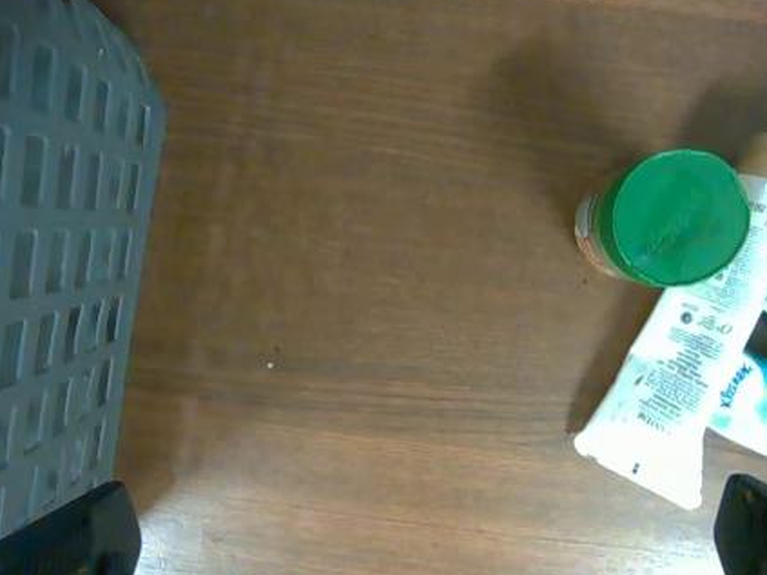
Measure the sideways offset of the green-lidded jar from the jaws. [meters]
Answer: right 0.108 m
how far r the fingers from the grey basket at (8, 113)
[meters]
Answer: 0.209 m
Advance the TCP 0.3 m along its approach direction: would it remain short of the green-lidded jar?
Answer: no
